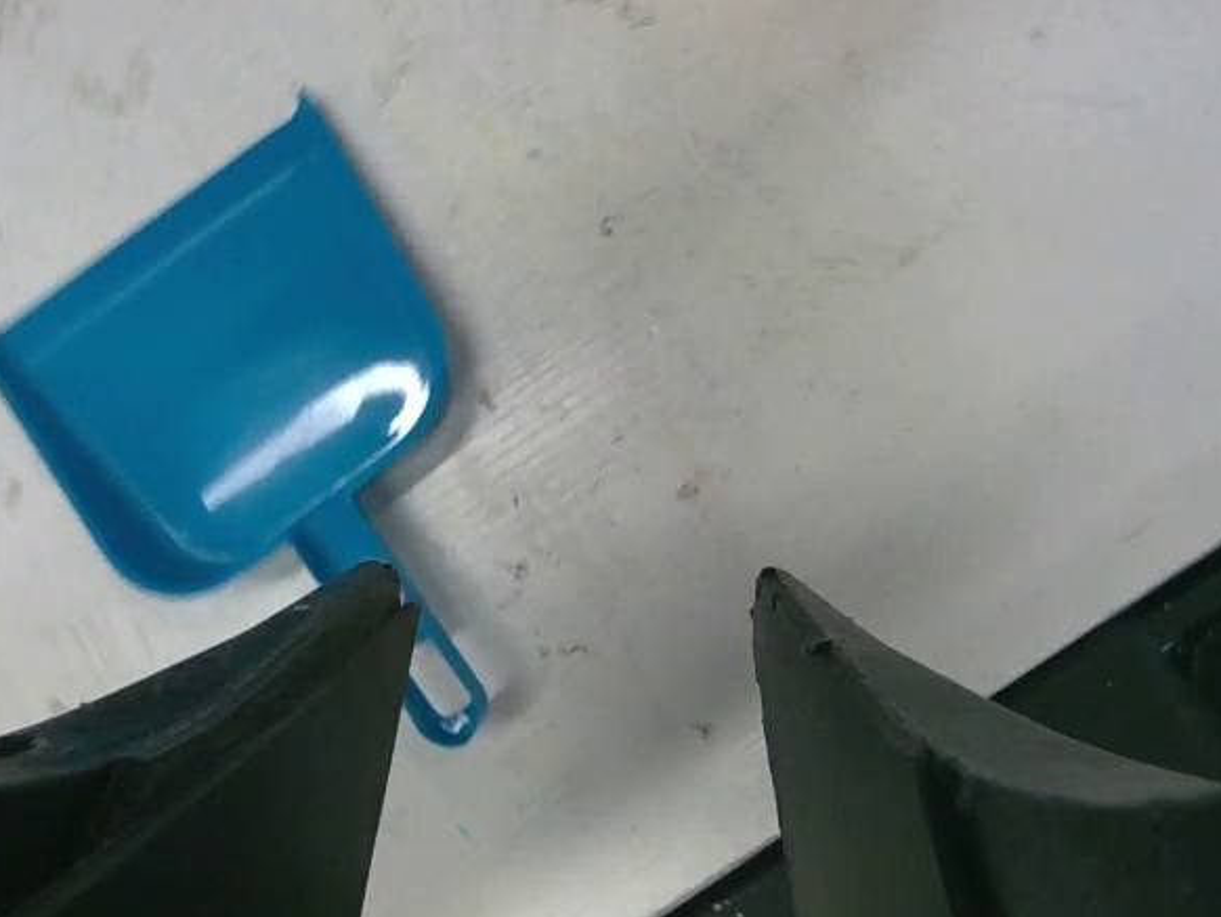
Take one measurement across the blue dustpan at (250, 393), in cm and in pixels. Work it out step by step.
True size ≈ 12.3 cm
Endpoints: (77, 506), (418, 284)
Size in the image = √((418 - 77)² + (506 - 284)²) = 407 px
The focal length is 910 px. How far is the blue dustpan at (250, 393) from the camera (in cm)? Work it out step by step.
Distance from the camera = focal length · true size / size in the image = 910 · 12.3 / 407 = 27.5 cm
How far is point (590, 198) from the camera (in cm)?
27.2
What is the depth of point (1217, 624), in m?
0.255
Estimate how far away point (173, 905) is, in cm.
7.3
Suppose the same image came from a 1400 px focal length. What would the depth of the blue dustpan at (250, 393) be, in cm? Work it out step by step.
Distance from the camera = focal length · true size / size in the image = 1400 · 12.3 / 407 = 42.3 cm
